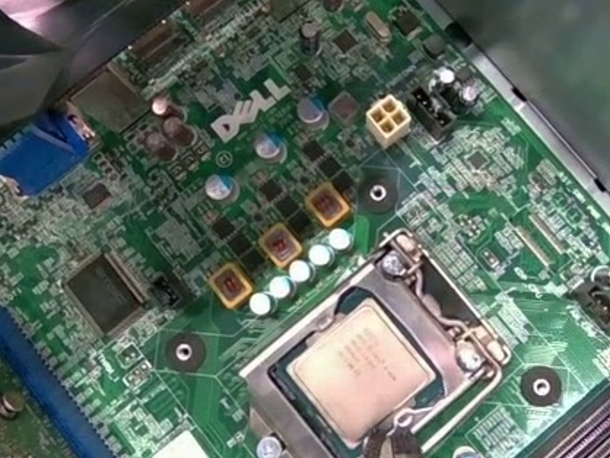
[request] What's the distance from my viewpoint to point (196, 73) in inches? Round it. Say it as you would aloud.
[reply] Seven inches.
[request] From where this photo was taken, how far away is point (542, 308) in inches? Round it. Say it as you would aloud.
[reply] Seven inches.
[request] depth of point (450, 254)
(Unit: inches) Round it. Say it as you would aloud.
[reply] Seven inches.
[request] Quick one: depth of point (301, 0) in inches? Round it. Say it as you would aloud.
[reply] Seven inches.
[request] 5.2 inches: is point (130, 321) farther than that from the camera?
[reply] Yes.
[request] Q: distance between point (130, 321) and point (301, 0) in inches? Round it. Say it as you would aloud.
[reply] Four inches.
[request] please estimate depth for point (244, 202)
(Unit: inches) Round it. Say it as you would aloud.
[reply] Seven inches.
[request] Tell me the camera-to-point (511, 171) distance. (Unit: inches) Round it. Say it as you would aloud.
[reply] Seven inches.
